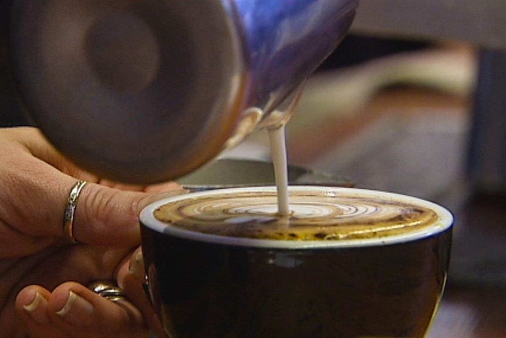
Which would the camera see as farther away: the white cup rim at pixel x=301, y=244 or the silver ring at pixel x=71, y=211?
the silver ring

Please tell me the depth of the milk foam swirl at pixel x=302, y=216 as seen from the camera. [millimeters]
about 468 millimeters

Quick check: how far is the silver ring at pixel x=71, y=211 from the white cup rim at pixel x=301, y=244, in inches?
about 4.3 inches

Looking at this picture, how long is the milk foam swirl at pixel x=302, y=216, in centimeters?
about 8.6 centimeters

